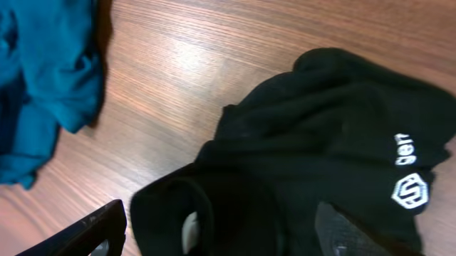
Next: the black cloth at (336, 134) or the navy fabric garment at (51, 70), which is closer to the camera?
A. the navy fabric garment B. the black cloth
B. the black cloth
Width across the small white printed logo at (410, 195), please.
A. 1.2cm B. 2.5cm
B. 2.5cm
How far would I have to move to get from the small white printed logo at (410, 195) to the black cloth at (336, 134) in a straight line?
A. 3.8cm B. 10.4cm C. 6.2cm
C. 6.2cm
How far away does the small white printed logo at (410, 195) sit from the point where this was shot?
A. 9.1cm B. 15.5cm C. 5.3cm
B. 15.5cm
